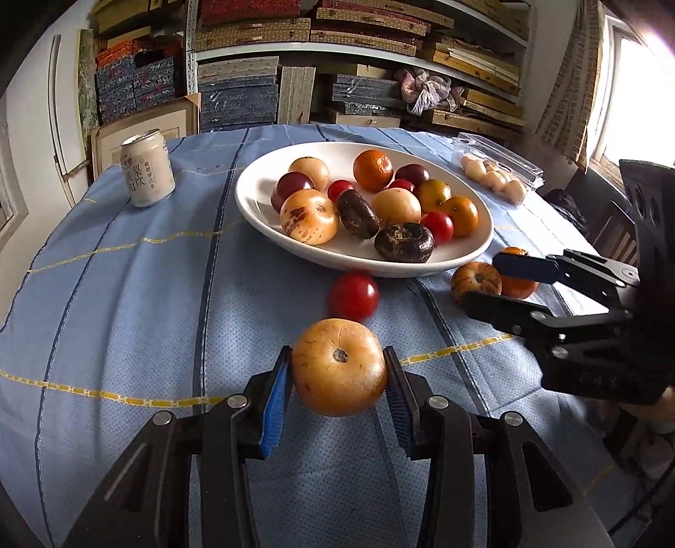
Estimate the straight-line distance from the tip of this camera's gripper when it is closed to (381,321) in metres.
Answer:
0.051

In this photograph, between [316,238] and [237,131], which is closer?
[316,238]

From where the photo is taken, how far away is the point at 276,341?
15.3 cm

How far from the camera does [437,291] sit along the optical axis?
195 millimetres

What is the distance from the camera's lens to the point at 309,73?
0.948 meters

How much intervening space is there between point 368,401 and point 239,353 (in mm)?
86

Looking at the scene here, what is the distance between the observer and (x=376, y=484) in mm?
101

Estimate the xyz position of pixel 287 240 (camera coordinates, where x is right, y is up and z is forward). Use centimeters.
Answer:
(-3.3, 3.0, 16.2)

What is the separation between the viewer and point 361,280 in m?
0.157

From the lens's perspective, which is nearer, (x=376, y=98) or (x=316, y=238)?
(x=316, y=238)

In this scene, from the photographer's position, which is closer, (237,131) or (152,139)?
(152,139)

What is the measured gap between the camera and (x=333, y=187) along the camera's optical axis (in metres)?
0.235

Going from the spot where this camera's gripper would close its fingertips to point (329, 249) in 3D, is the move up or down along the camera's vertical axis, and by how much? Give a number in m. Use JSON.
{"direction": "up", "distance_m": 0.063}

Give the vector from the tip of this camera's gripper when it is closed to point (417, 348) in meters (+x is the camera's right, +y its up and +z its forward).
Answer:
(0.051, -0.005, 0.028)

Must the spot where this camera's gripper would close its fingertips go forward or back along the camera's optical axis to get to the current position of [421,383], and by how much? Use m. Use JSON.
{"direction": "back", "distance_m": 0.041}

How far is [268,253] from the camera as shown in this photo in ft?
0.674

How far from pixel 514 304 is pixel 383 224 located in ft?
0.446

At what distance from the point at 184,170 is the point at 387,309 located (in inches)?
14.09

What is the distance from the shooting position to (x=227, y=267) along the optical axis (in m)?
0.191

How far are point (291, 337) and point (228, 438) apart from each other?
9.7cm

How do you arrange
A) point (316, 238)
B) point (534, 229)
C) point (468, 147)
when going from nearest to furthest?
point (316, 238) → point (534, 229) → point (468, 147)

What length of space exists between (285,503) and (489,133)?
1728mm

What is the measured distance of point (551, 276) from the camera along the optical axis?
140 mm

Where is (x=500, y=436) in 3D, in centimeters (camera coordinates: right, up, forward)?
(5.1, -4.8, 6.0)

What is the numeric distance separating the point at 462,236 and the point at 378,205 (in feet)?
0.279

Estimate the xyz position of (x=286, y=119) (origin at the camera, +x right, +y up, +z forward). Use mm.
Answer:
(-265, 856, 1105)

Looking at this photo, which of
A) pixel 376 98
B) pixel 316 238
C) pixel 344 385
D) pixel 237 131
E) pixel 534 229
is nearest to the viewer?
pixel 344 385
